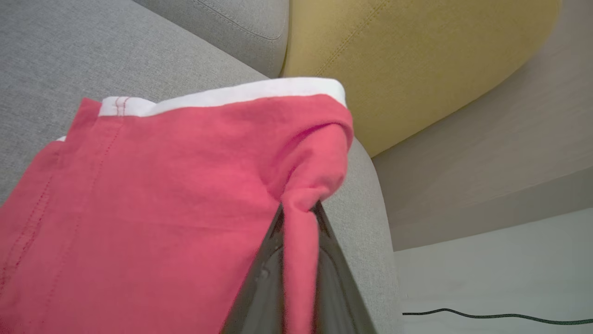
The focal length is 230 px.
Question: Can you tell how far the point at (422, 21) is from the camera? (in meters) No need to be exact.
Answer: Approx. 0.31 meters.

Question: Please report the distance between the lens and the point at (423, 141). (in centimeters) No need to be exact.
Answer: Approx. 52 centimeters.

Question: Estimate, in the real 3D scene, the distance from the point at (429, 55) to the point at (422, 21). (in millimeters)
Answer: Approx. 58 millimeters.

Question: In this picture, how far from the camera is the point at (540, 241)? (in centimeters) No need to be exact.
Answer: Approx. 51 centimeters.

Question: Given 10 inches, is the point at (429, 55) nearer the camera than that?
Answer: No.

